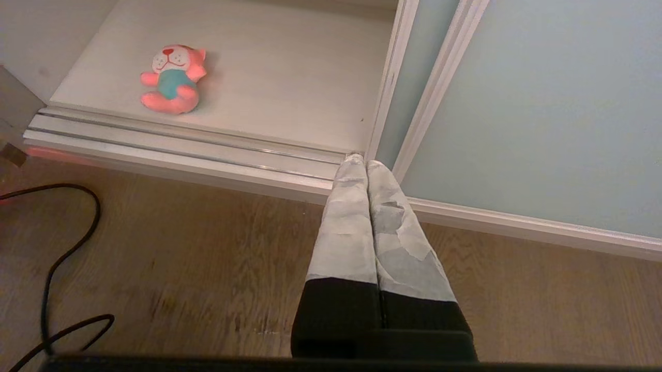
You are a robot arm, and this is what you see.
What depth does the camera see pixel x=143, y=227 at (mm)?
696 millimetres
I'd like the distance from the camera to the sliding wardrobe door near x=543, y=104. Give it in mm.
399 millimetres
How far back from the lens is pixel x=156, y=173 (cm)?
73.8 centimetres
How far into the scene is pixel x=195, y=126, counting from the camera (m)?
0.719 metres
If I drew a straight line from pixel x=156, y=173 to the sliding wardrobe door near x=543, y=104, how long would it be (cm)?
73.3 centimetres
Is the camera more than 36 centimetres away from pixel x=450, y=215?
Yes
